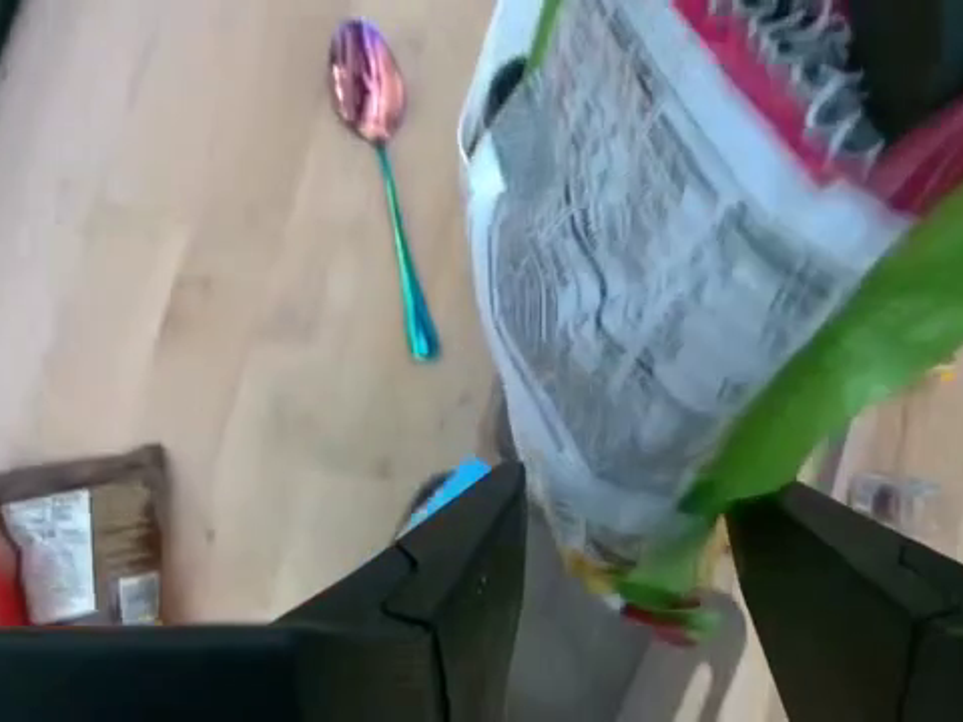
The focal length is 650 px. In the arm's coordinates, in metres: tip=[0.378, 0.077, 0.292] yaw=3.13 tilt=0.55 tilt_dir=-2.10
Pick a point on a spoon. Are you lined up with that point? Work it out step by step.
Spoon: at (366, 81)
Going straight down, the gripper lands at: (620, 481)
Offset right in the picture ~ -0.048 m
Offset up in the picture ~ 0.214 m
Picture right, in the arm's axes = (cos(yaw), sin(yaw)) = (cos(3.13), sin(3.13)) = (-1.000, 0.012)
Picture up, in the arm's axes = (-sin(yaw), cos(yaw)) = (-0.012, -1.000)
Move = offset right * picture right + offset up * picture up = -0.048 * (-1.000, 0.012) + 0.214 * (-0.012, -1.000) = (0.045, -0.215) m
Target = tip + move = (0.378, 0.077) + (0.045, -0.215) = (0.423, -0.138) m
Length of the move = sqrt(0.045**2 + (-0.215)**2) = 0.220 m
Lined up (within 0.02 m)? 0.220 >= 0.02, so no
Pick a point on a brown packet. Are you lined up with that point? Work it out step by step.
Brown packet: at (77, 508)
Going straight down, the gripper lands at: (620, 481)
Offset right in the picture ~ -0.180 m
Offset up in the picture ~ -0.025 m
Picture right, in the arm's axes = (cos(yaw), sin(yaw)) = (cos(3.13), sin(3.13)) = (-1.000, 0.012)
Picture up, in the arm's axes = (-sin(yaw), cos(yaw)) = (-0.012, -1.000)
Move = offset right * picture right + offset up * picture up = -0.180 * (-1.000, 0.012) + (-0.025) * (-0.012, -1.000) = (0.180, 0.023) m
Target = tip + move = (0.378, 0.077) + (0.180, 0.023) = (0.558, 0.100) m
Length of the move = sqrt(0.180**2 + 0.023**2) = 0.181 m
Lined up (within 0.02 m)? 0.181 >= 0.02, so no
